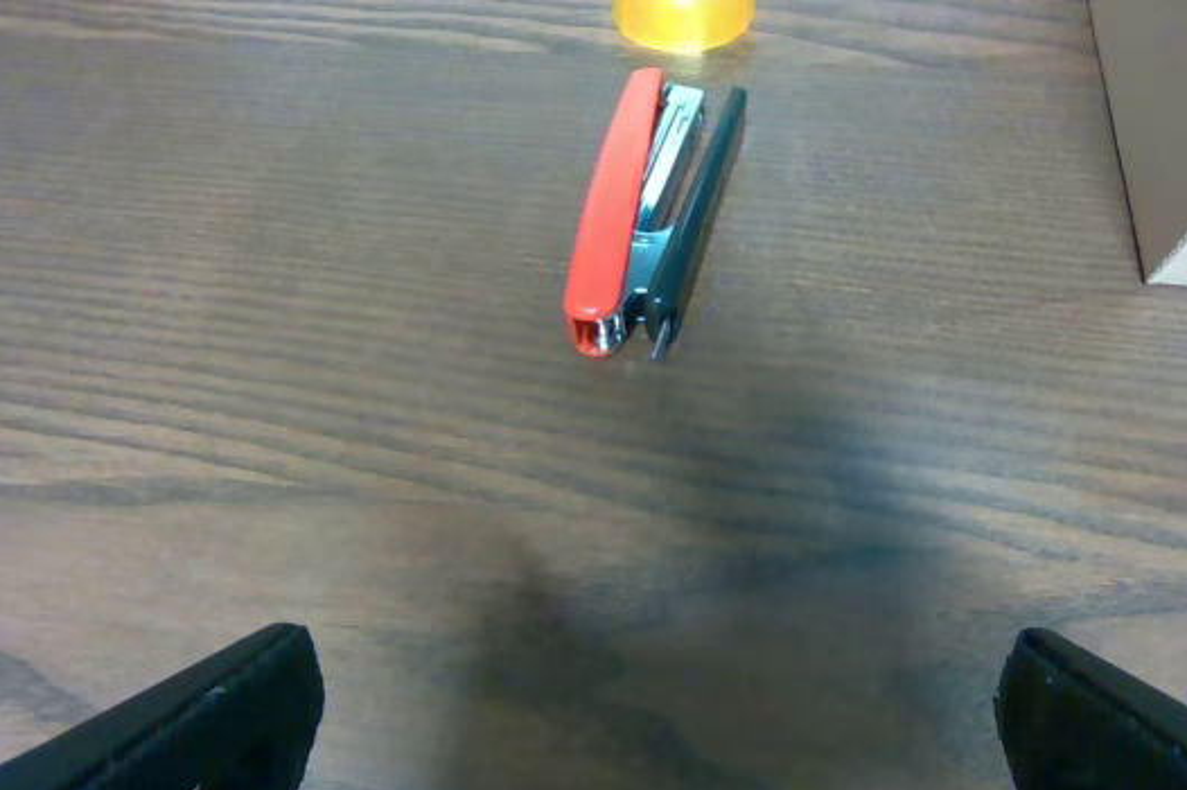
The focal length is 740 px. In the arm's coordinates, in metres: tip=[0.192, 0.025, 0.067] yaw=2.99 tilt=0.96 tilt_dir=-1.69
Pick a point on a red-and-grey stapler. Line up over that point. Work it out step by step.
Red-and-grey stapler: at (648, 215)
Spot straight below the gripper: (665, 727)
Error right in the picture ≈ -0.004 m
Error up in the picture ≈ 0.133 m
Picture right, in the arm's axes = (cos(yaw), sin(yaw)) = (cos(2.99), sin(2.99)) = (-0.989, 0.151)
Picture up, in the arm's axes = (-sin(yaw), cos(yaw)) = (-0.151, -0.989)
Move = error right × picture right + error up × picture up = -0.004 × (-0.989, 0.151) + 0.133 × (-0.151, -0.989) = (-0.016, -0.132) m
New position = tip + move = (0.192, 0.025) + (-0.016, -0.132) = (0.176, -0.107) m
Length of the move = √((-0.016)² + (-0.132)²) = 0.133 m
Lined up before moving (within 0.02 m)? 0.133 ≥ 0.02, so no
